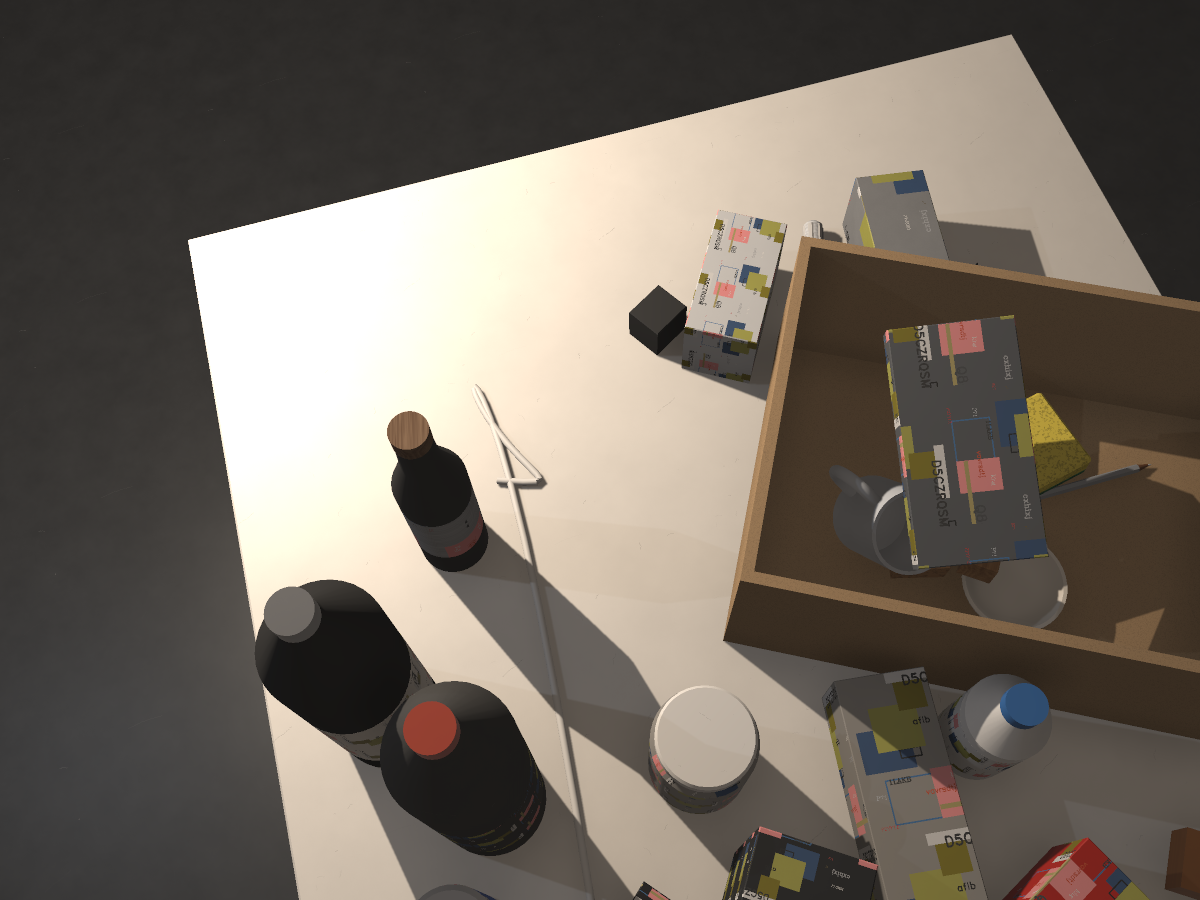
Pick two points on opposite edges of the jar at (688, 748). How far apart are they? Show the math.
Physical span ≈ 7.8 cm
Opposite edges: (649, 745), (758, 754)
Span in pixels = sqrt((758 - 649)^2 + (754 - 745)^2) = 109 px
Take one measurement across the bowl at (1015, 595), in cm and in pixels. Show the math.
Physical span ≈ 7.9 cm
Opposite edges: (972, 607), (1066, 583)
Span in pixels = sqrt((1066 - 972)^2 + (607 - 583)^2) = 97 px
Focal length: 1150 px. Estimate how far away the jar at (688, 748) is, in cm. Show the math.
Depth = focal length * physical span / span in pixels = 1150 * 7.8 / 109 = 82.3 cm
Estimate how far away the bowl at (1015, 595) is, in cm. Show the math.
Depth = focal length * physical span / span in pixels = 1150 * 7.9 / 97 = 93.7 cm
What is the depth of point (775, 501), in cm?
102.2
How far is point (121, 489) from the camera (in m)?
1.81
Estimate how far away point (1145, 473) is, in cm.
102.3
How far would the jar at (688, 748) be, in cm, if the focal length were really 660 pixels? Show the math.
Depth = focal length * physical span / span in pixels = 660 * 7.8 / 109 = 47.2 cm
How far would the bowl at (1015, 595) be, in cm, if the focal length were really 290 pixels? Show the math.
Depth = focal length * physical span / span in pixels = 290 * 7.9 / 97 = 23.6 cm
